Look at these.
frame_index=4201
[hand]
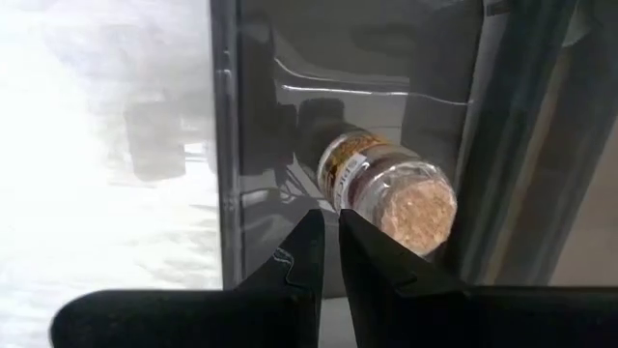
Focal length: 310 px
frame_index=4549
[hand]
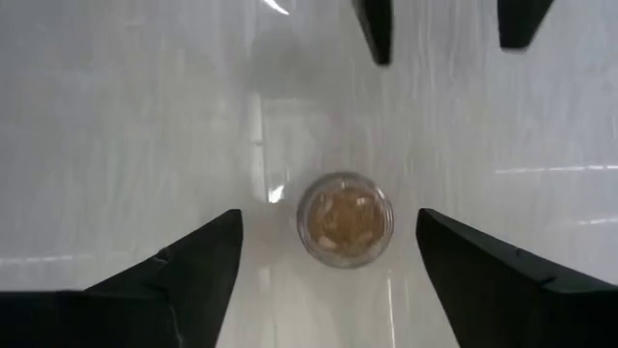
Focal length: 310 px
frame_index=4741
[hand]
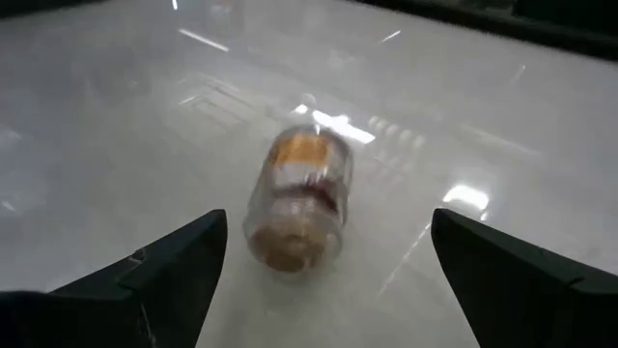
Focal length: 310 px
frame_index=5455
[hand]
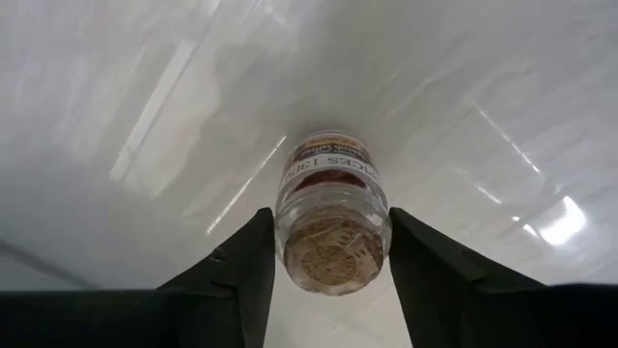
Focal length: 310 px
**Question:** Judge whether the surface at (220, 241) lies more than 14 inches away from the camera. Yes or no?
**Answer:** No.

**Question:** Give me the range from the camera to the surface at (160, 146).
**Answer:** 5.7 inches.

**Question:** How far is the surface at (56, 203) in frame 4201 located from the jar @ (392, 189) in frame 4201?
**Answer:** 5.7 inches.

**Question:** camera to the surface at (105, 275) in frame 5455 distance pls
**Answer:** 7.3 inches.

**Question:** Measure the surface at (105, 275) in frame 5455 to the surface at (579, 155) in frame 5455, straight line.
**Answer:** 10.0 inches.

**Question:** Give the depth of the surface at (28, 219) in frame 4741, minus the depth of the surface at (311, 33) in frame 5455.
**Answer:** 1.2 inches.

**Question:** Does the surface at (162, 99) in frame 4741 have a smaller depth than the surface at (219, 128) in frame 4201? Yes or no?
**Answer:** No.

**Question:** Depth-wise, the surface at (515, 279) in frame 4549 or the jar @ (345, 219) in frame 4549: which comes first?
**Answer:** The surface at (515, 279) in frame 4549.

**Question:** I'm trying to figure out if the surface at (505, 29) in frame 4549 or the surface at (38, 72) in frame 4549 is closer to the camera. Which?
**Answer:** The surface at (505, 29) in frame 4549.

